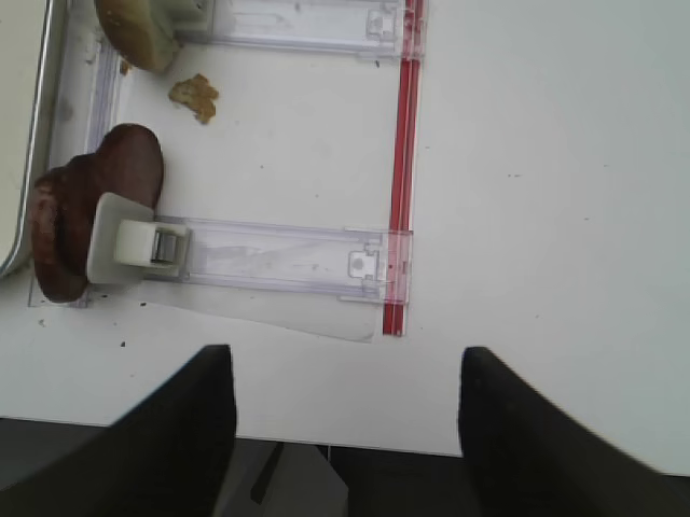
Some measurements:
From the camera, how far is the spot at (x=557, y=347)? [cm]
27.0
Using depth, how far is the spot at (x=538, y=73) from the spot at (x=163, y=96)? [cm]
20.2
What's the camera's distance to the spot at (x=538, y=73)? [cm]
28.3
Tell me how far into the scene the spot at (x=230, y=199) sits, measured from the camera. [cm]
27.9
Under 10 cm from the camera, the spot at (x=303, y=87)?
no
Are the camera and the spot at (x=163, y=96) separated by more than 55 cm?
no
